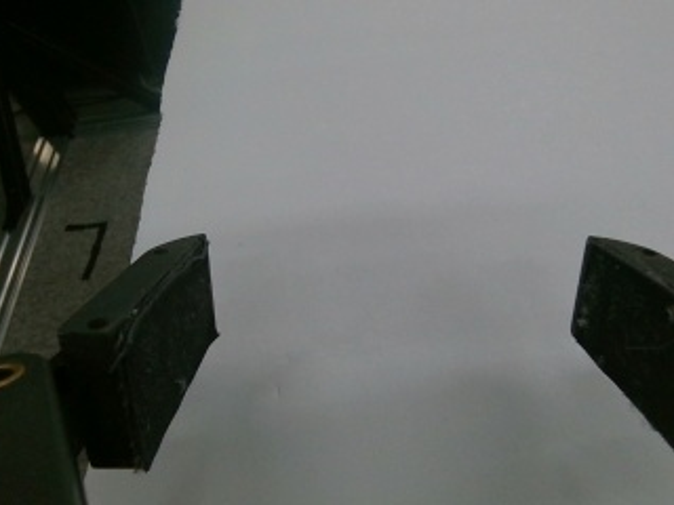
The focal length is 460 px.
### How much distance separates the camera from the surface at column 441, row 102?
It's 22.0 centimeters away.

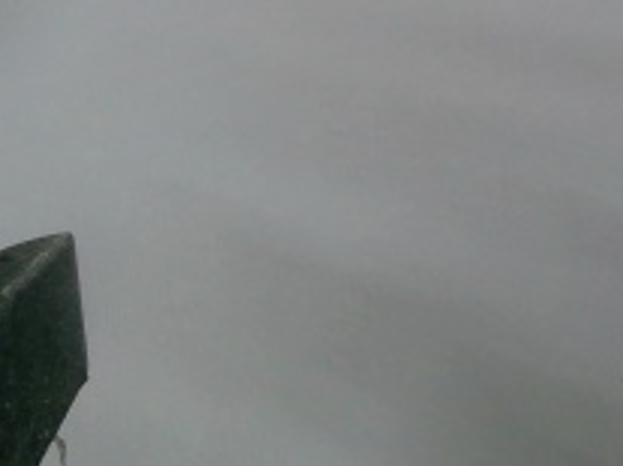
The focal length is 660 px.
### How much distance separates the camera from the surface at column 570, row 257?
It's 13.6 centimeters away.

